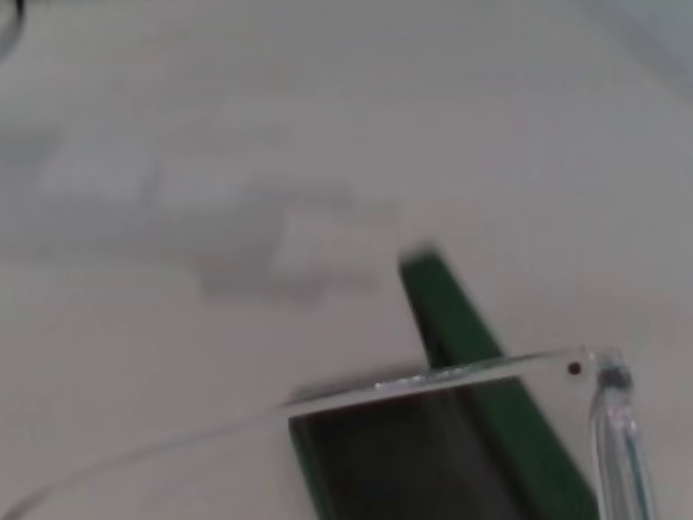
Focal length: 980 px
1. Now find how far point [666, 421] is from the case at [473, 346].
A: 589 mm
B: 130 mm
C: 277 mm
B: 130 mm
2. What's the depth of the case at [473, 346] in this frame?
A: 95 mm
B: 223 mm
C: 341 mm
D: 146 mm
C: 341 mm
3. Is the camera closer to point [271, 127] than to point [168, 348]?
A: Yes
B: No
B: No
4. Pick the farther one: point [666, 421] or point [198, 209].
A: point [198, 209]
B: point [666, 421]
A: point [198, 209]
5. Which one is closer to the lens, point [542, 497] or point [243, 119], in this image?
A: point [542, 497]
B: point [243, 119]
A: point [542, 497]
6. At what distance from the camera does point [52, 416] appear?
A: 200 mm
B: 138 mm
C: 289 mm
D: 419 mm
D: 419 mm
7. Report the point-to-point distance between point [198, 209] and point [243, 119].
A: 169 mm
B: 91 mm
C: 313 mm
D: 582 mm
B: 91 mm
